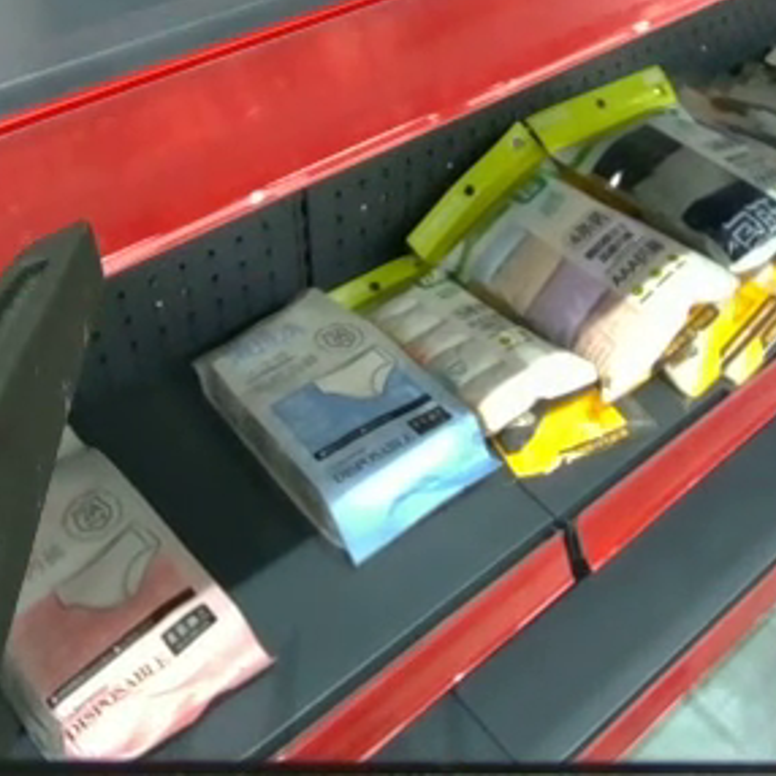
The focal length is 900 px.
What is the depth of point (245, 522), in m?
0.604
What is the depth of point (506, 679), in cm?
91.4
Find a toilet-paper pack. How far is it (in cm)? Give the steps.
Location: (356, 424)
Opposite edges: (274, 477), (412, 358)
Span in pixels = √((412 − 274)² + (477 − 358)²) = 182 px
Actual span ≈ 13.0 cm
Distance from the camera = focal length × actual span ÷ span in pixels = 900 × 13.0 ÷ 182 = 64.3 cm
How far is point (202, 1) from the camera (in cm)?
21.4
